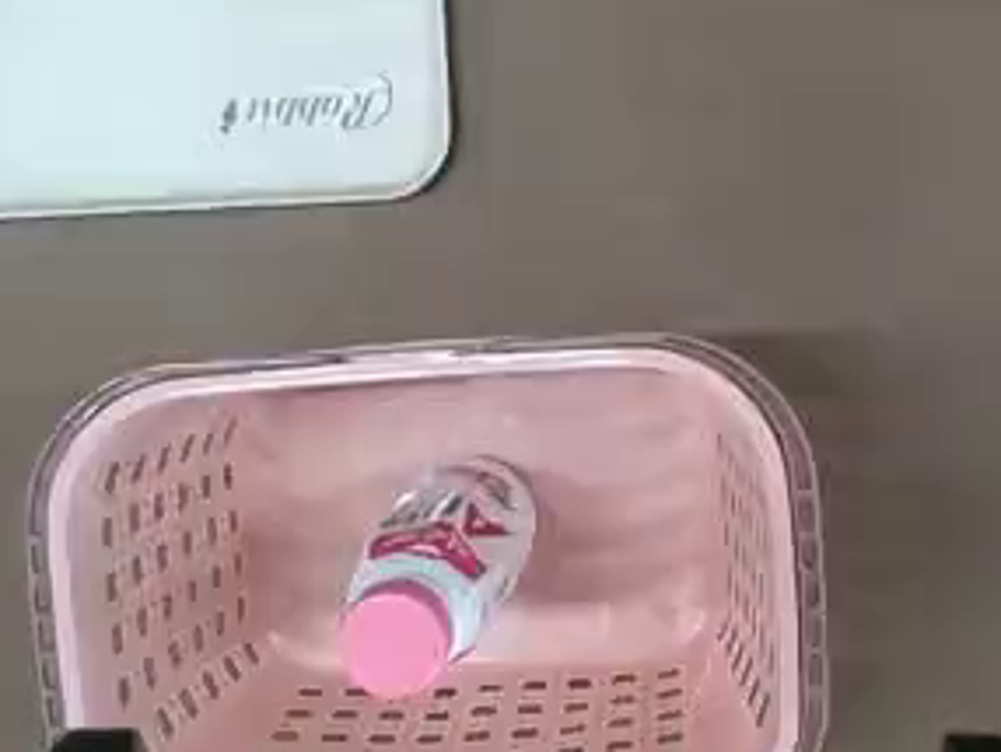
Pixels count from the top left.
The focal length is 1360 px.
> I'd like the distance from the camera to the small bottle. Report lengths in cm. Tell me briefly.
Maybe 50.8 cm.
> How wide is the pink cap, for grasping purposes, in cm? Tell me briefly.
That'd be about 3.7 cm.
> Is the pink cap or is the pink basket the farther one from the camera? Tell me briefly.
The pink basket.
